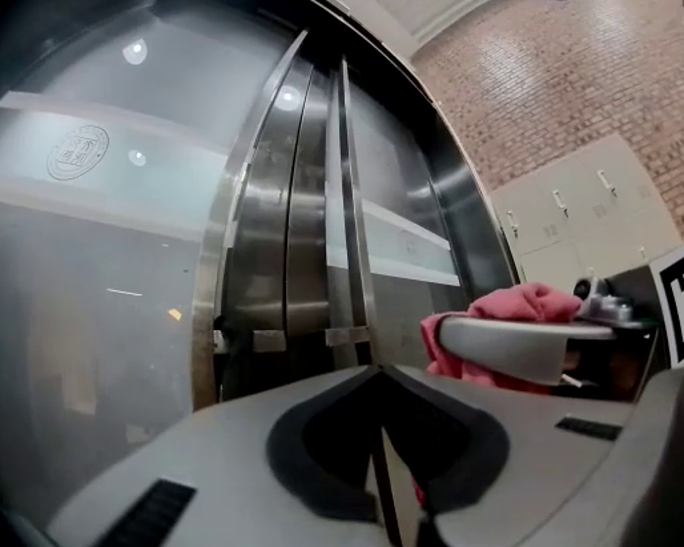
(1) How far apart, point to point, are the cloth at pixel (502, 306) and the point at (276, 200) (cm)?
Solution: 40.5 centimetres
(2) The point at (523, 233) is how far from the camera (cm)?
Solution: 79.7 centimetres
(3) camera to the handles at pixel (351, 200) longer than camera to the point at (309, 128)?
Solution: nope
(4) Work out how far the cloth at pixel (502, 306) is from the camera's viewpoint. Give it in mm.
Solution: 100 millimetres
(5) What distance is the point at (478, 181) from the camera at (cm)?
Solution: 89.5 centimetres
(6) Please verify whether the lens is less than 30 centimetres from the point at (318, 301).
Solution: nope
